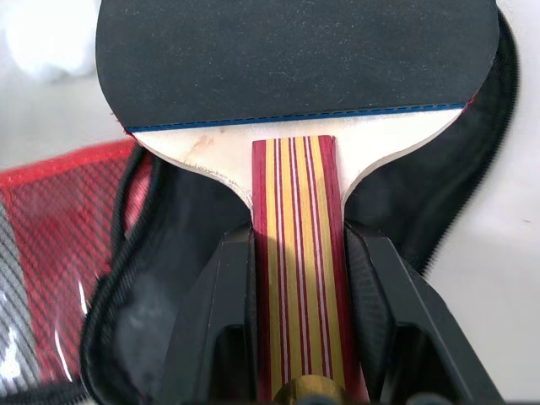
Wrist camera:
Question: Could you figure out which of the spot at (330,31) and the spot at (429,186) is farther away?
Answer: The spot at (429,186) is deeper.

Question: What is the depth value of the spot at (160,219), in inches?
Answer: Roughly 6.2 inches from the viewpoint.

Question: How far away does the spot at (62,198) sit from the point where this was shot, in inches?
Answer: 7.0 inches, roughly.

Question: Estimate the depth separation of the spot at (283,67) relative to the spot at (234,293). Answer in inches.
Answer: Depth difference is 1.9 inches.

Question: Depth estimate for the spot at (313,213), please. Answer in inches.
Answer: Close to 3.5 inches.

Question: What distance separates the spot at (160,219) from the spot at (283,67), in inches?
Answer: Around 3.5 inches.

